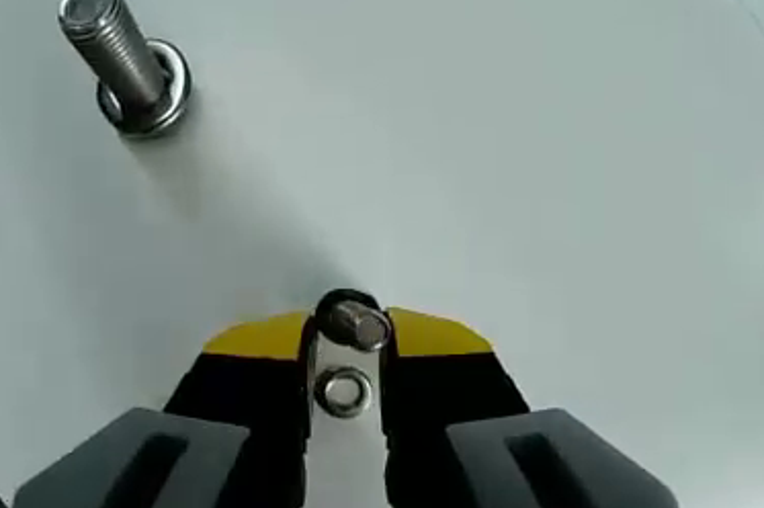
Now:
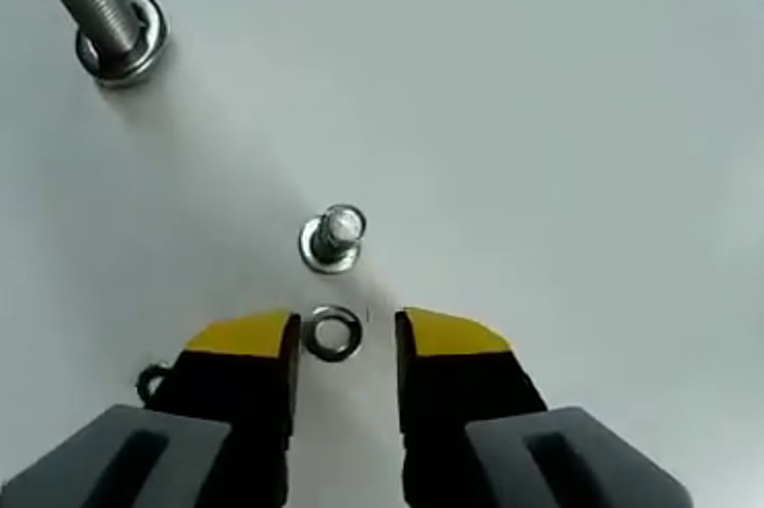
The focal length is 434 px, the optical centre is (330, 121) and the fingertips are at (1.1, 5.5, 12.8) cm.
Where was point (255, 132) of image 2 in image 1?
[280, 176]
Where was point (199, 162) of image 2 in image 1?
[225, 216]
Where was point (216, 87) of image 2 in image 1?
[242, 136]
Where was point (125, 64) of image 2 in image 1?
[151, 117]
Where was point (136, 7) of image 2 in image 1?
[160, 56]
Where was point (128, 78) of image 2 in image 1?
[153, 131]
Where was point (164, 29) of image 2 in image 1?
[189, 83]
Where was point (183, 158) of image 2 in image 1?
[208, 211]
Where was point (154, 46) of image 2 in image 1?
[179, 100]
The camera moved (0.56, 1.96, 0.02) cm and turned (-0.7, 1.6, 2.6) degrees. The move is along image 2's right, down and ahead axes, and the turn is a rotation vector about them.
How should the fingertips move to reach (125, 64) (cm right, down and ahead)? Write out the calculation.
In image 1: (151, 117)
Lens distortion: too large to triangulate
Depth ≈ 14.1 cm
Right of the camera ≈ -7.3 cm
Down from the camera ≈ -2.0 cm
From the fingertips = (right, down, depth) − fingertips = (-7.3, -2.0, 14.1) − (1.1, 5.5, 12.8) = (-8.4, -7.5, 1.3) cm
If I closed now, would that point be between the fingertips? no
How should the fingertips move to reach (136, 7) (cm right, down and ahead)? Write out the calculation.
In image 1: (160, 56)
Lens distortion: too large to triangulate
Depth ≈ 14.8 cm
Right of the camera ≈ -7.4 cm
Down from the camera ≈ -4.3 cm
From the fingertips = (right, down, depth) − fingertips = (-7.4, -4.3, 14.8) − (1.1, 5.5, 12.8) = (-8.5, -9.8, 2.0) cm
If I closed now, would that point be between the fingertips? no
